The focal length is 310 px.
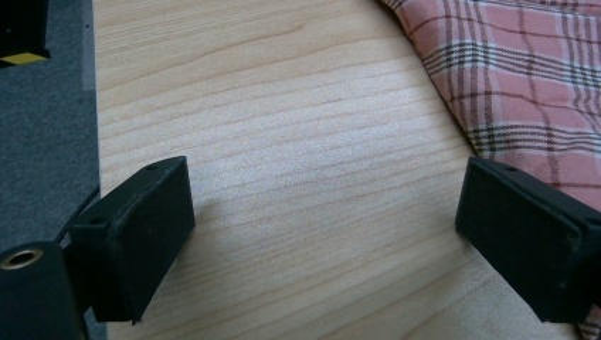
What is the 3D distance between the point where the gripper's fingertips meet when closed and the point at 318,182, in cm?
0.9

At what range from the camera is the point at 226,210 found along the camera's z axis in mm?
101

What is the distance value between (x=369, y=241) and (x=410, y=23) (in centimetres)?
9.0

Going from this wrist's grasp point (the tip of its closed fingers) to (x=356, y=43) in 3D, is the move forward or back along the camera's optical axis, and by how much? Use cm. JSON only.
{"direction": "forward", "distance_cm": 2.0}

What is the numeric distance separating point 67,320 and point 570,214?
90 mm

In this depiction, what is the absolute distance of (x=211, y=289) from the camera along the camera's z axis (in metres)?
0.09

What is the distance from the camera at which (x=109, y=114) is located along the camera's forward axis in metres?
0.12

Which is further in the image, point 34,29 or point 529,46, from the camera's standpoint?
point 34,29

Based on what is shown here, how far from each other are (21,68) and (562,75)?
1394 millimetres

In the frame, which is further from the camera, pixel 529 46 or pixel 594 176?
pixel 529 46

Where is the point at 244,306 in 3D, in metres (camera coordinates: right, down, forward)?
(-0.016, 0.040, 0.089)

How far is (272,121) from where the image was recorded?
0.12 metres

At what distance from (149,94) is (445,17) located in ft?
0.39

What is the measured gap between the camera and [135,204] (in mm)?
65

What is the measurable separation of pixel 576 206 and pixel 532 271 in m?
0.02

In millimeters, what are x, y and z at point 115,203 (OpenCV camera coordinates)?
(-39, 7, 65)

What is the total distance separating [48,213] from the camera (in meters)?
0.80

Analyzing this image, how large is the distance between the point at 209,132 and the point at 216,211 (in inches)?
1.23

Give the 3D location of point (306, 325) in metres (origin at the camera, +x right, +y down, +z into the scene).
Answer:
(0.002, 0.044, 0.087)

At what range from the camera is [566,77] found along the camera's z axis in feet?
0.36

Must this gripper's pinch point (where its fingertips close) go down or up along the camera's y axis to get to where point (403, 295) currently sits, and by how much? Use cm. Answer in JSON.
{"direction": "down", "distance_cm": 2.9}

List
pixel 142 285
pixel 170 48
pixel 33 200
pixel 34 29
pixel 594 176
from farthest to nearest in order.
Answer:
1. pixel 34 29
2. pixel 33 200
3. pixel 170 48
4. pixel 594 176
5. pixel 142 285

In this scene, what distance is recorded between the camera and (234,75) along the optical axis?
0.13 meters

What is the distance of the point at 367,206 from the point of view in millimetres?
102

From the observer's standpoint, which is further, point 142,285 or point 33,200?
point 33,200

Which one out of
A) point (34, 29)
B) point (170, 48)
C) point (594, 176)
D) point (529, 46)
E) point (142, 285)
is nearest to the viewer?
point (142, 285)

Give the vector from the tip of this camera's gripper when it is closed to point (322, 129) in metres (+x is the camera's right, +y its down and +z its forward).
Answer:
(-0.001, -0.023, 0.001)
